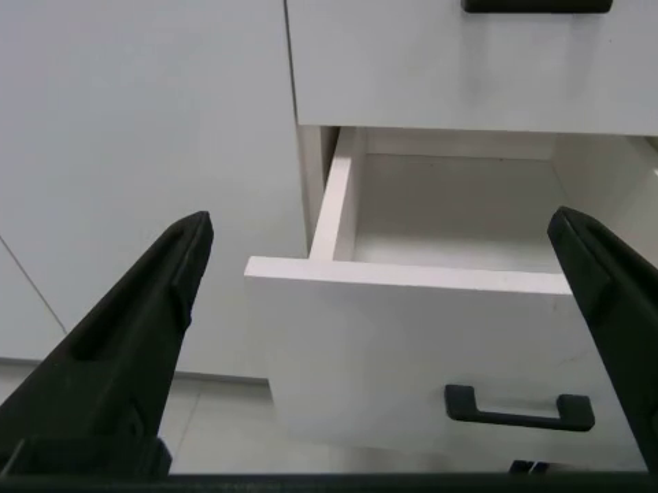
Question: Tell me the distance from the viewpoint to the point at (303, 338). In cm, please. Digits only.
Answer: 31.0

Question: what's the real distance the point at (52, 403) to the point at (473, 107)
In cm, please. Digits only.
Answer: 37.9

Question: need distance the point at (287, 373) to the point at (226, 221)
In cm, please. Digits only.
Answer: 20.8

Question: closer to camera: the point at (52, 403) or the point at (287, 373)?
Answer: point at (52, 403)

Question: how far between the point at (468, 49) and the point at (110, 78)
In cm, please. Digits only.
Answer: 30.6

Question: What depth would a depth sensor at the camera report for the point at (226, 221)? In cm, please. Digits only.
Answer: 49.0

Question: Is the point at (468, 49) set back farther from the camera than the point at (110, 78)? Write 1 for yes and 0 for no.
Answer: 0

